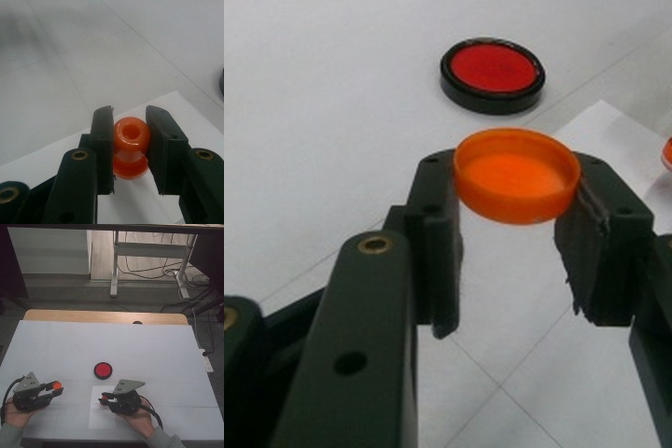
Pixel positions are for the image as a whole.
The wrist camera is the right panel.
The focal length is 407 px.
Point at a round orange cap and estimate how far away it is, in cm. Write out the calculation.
Pixel: (516, 178)
Endpoints: (454, 176), (581, 176)
Apparent size = 581 - 454 = 127 px
Actual size ≈ 3.2 cm
Distance = focal length · actual size / apparent size = 407 · 3.2 / 127 = 10.3 cm
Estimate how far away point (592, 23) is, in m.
0.34
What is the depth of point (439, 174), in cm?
10.0
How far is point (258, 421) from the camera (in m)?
0.06
